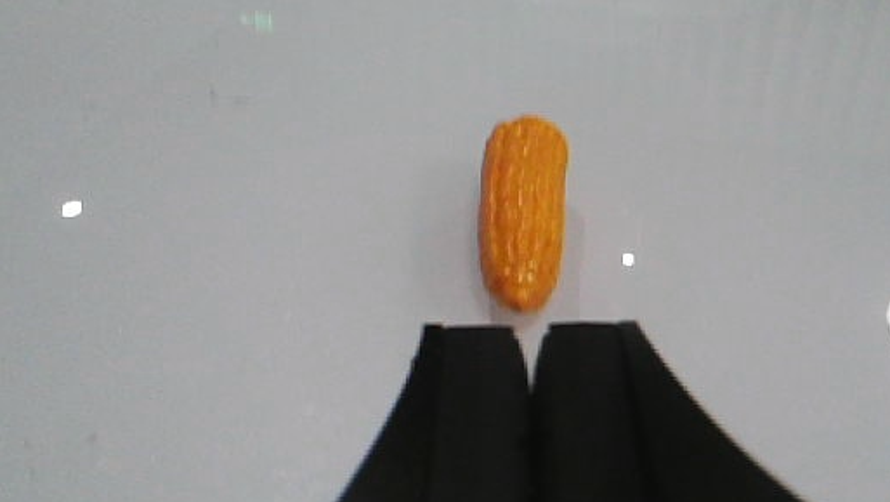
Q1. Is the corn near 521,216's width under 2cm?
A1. No.

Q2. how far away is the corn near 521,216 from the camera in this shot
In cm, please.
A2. 39.6cm from the camera.

